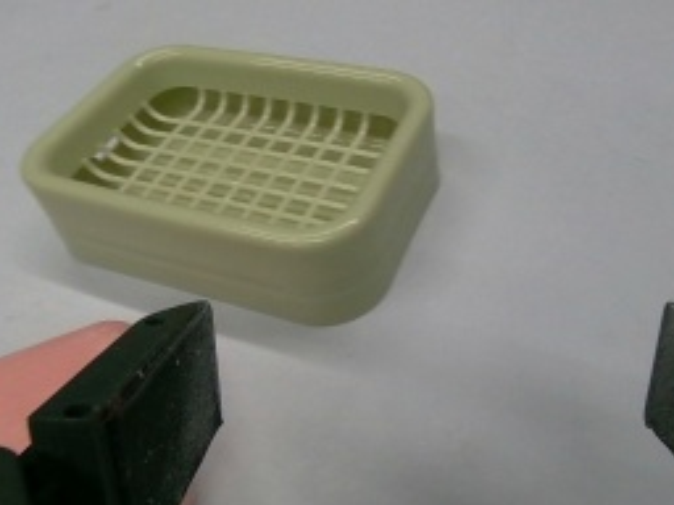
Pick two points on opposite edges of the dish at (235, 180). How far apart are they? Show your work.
Real size ~ 12.6 cm
Opposite edges: (53, 123), (421, 215)
Size in pixels = sqrt((421 - 53)**2 + (215 - 123)**2) = 379 px
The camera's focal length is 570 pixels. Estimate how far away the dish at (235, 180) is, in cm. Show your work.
Depth = focal length * real size / size in pixels = 570 * 12.6 / 379 = 18.9 cm
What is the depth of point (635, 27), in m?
0.25
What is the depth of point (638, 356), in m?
0.16
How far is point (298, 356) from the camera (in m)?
0.17
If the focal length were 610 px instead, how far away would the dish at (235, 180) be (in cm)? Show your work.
Depth = focal length * real size / size in pixels = 610 * 12.6 / 379 = 20.3 cm
